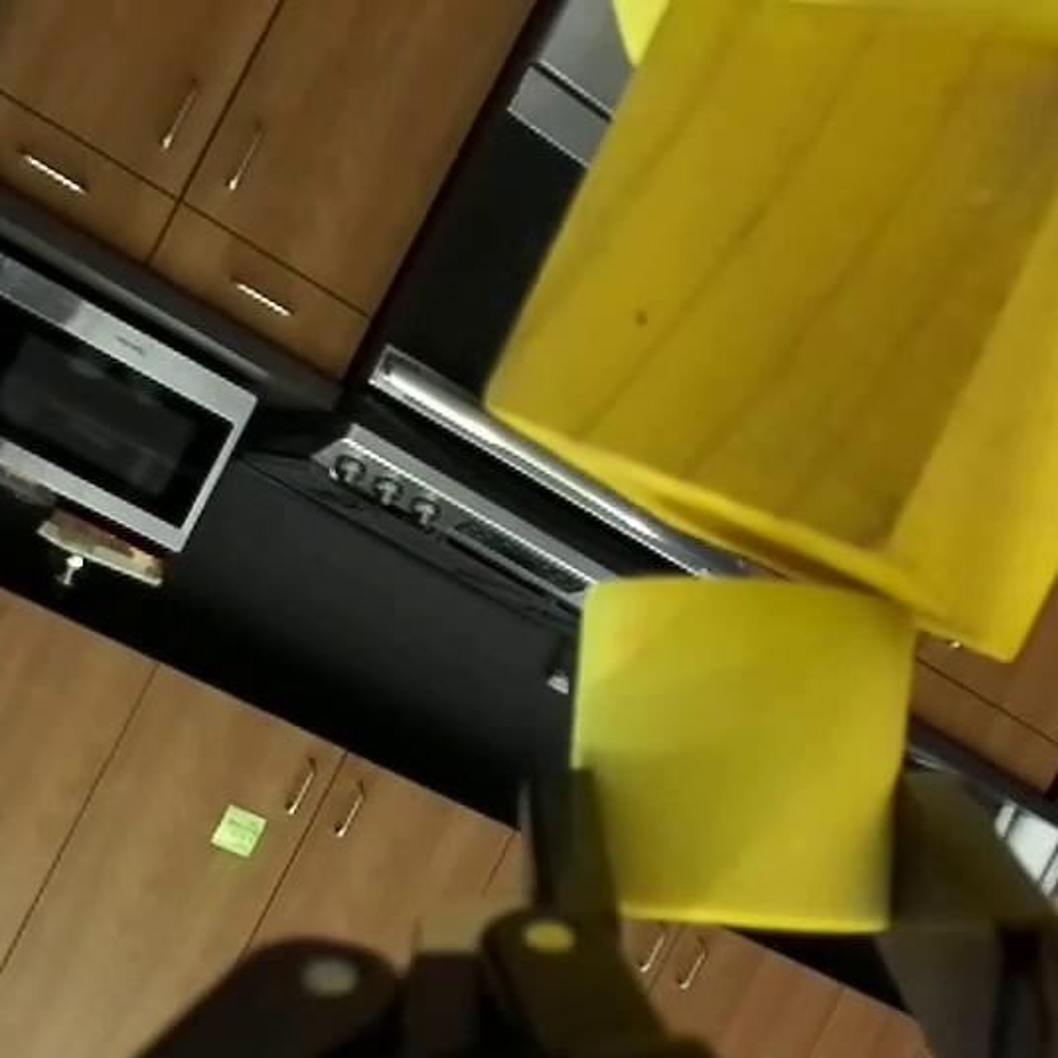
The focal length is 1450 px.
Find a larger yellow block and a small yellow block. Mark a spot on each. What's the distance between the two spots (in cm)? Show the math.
Larger yellow block: pixel (804, 279), depth ≈ 14.0 cm
Small yellow block: pixel (745, 760), depth ≈ 15.5 cm
Difference across the image ≈ 4.7 cm
Depth difference = 15.5 - 14.0 = 1.5 cm
Total distance = √(difference across the image² + depth difference²) = √(4.7² + 1.5²) = 4.9 cm
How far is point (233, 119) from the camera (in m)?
2.194
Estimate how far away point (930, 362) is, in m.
0.133
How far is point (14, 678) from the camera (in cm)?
251.8
